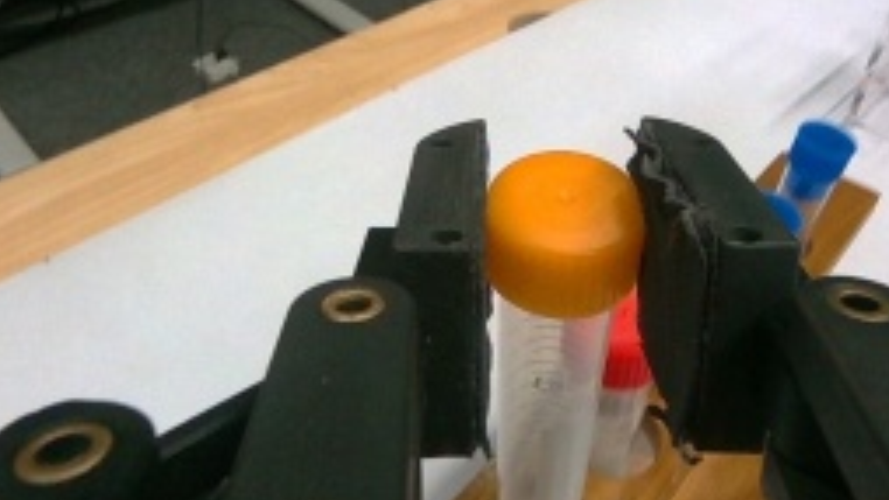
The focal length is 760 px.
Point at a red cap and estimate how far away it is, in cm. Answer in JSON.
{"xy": [628, 372], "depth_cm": 13.5}
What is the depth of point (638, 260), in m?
0.09
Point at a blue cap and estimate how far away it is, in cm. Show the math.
Pixel: (820, 152)
Endpoints: (792, 149), (842, 174)
Span in the image = sqrt((842 - 792)^2 + (174 - 149)^2) = 56 px
Actual span ≈ 1.5 cm
Distance from the camera = focal length * actual span / span in the image = 760 * 1.5 / 56 = 20.4 cm
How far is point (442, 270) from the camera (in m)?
0.07
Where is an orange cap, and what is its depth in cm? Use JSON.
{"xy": [565, 222], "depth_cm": 8.6}
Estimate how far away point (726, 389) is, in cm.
7.7
